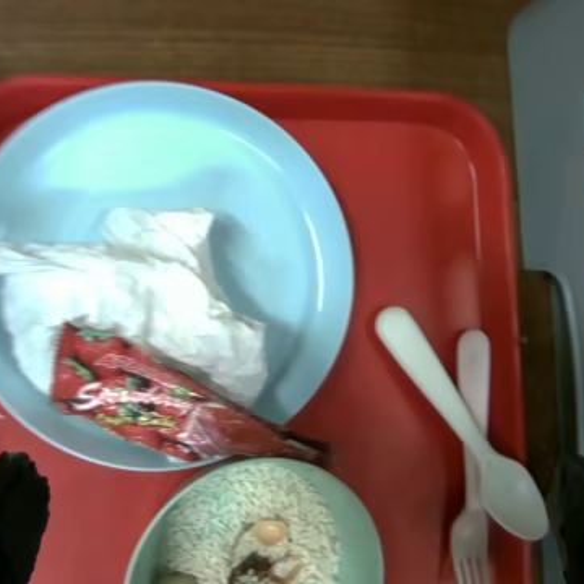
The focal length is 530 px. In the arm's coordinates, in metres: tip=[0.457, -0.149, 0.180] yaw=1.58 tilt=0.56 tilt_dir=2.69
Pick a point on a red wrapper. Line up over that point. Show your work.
Red wrapper: at (159, 398)
Where the gripper would land: (206, 380)
Gap right in the picture ≈ -0.020 m
Gap up in the picture ≈ -0.008 m
Picture right, in the arm's axes = (cos(yaw), sin(yaw)) = (cos(1.58), sin(1.58)) = (-0.009, 1.000)
Picture up, in the arm's axes = (-sin(yaw), cos(yaw)) = (-1.000, -0.009)
Move = gap right · picture right + gap up · picture up = -0.020 · (-0.009, 1.000) + (-0.008) · (-1.000, -0.009) = (0.008, -0.020) m
New position = tip + move = (0.457, -0.149) + (0.008, -0.020) = (0.465, -0.169) m
Length of the move = √(0.008² + (-0.020)²) = 0.022 m
Lined up before the move (within 0.02 m)? 0.022 ≥ 0.02, so no
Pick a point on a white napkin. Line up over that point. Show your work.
White napkin: at (128, 292)
Where the gripper would land: (206, 380)
Gap right in the picture ≈ -0.035 m
Gap up in the picture ≈ 0.039 m
Picture right, in the arm's axes = (cos(yaw), sin(yaw)) = (cos(1.58), sin(1.58)) = (-0.009, 1.000)
Picture up, in the arm's axes = (-sin(yaw), cos(yaw)) = (-1.000, -0.009)
Move = gap right · picture right + gap up · picture up = -0.035 · (-0.009, 1.000) + 0.039 · (-1.000, -0.009) = (-0.039, -0.035) m
New position = tip + move = (0.457, -0.149) + (-0.039, -0.035) = (0.418, -0.184) m
Length of the move = √((-0.039)² + (-0.035)²) = 0.052 m
Lined up before the move (within 0.02 m)? 0.052 ≥ 0.02, so no
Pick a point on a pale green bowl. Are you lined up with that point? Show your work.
Pale green bowl: at (257, 528)
Where the gripper would land: (206, 380)
Gap right in the picture ≈ 0.029 m
Gap up in the picture ≈ -0.078 m
Picture right, in the arm's axes = (cos(yaw), sin(yaw)) = (cos(1.58), sin(1.58)) = (-0.009, 1.000)
Picture up, in the arm's axes = (-sin(yaw), cos(yaw)) = (-1.000, -0.009)
Move = gap right · picture right + gap up · picture up = 0.029 · (-0.009, 1.000) + (-0.078) · (-1.000, -0.009) = (0.078, 0.030) m
New position = tip + move = (0.457, -0.149) + (0.078, 0.030) = (0.535, -0.119) m
Length of the move = √(0.078² + 0.030²) = 0.084 m
Lined up (within 0.02 m)? 0.084 ≥ 0.02, so no
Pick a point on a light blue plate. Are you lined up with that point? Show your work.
Light blue plate: at (263, 179)
Where the gripper would land: (206, 380)
Gap right in the picture ≈ 0.031 m
Gap up in the picture ≈ 0.103 m
Picture right, in the arm's axes = (cos(yaw), sin(yaw)) = (cos(1.58), sin(1.58)) = (-0.009, 1.000)
Picture up, in the arm's axes = (-sin(yaw), cos(yaw)) = (-1.000, -0.009)
Move = gap right · picture right + gap up · picture up = 0.031 · (-0.009, 1.000) + 0.103 · (-1.000, -0.009) = (-0.103, 0.030) m
New position = tip + move = (0.457, -0.149) + (-0.103, 0.030) = (0.354, -0.119) m
Length of the move = √((-0.103)² + 0.030²) = 0.107 m
Lined up (within 0.02 m)? 0.107 ≥ 0.02, so no
